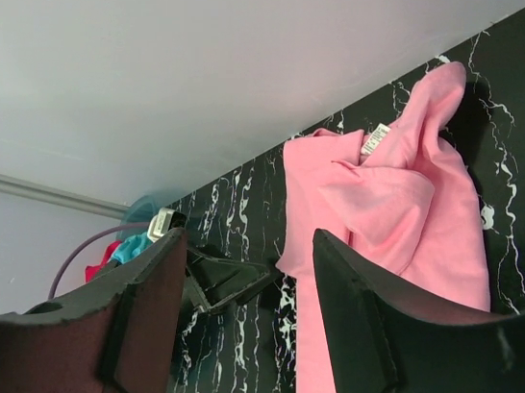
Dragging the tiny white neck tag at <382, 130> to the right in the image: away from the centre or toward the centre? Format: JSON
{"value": "away from the centre"}
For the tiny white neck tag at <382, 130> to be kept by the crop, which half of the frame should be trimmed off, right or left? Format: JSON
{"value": "left"}
